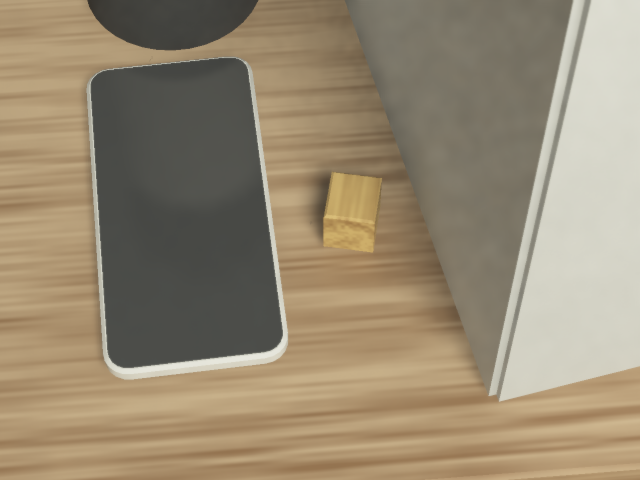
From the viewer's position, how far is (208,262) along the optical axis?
2.128 feet

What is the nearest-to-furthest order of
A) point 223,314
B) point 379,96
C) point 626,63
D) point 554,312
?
point 626,63 → point 554,312 → point 223,314 → point 379,96

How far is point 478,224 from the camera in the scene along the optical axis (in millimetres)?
574

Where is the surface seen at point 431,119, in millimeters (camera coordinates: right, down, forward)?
(45, -49, 611)

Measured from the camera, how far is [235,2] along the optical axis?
71.2cm

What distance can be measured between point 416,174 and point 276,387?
0.115 m

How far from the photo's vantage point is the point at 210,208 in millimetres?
663

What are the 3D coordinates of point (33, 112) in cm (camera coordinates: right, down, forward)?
(-13.4, -6.0, 70.1)

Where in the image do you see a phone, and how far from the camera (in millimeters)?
[183,220], 660 millimeters

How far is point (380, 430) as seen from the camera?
0.616 metres

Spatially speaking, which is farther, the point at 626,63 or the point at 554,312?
the point at 554,312

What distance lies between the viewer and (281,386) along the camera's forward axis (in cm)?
62.7

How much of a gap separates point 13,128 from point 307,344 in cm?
17.7

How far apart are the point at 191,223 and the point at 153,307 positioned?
0.146ft

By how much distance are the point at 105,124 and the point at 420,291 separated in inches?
6.48

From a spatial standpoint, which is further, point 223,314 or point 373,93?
point 373,93

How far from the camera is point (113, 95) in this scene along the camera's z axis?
2.282ft

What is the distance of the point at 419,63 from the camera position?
0.609 m
